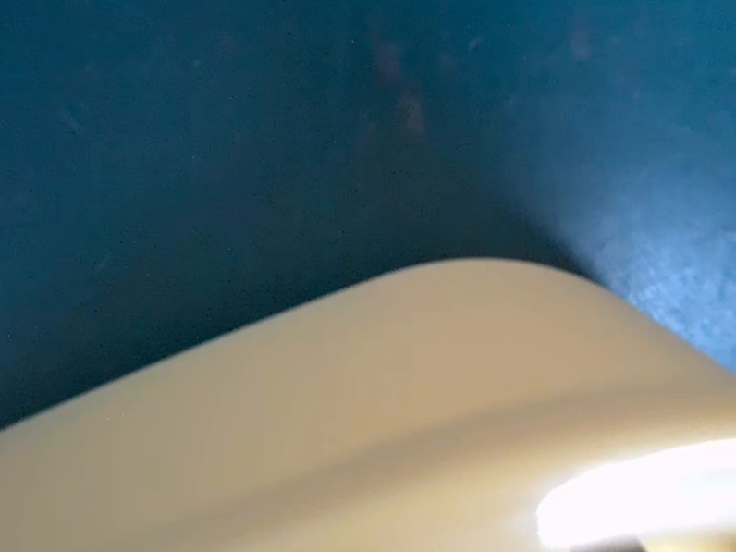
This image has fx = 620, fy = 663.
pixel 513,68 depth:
82 millimetres.
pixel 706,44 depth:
81 millimetres.
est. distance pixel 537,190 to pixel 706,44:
31 millimetres.
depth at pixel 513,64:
82 millimetres.
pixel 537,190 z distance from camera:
87 millimetres.
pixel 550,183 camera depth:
87 millimetres.
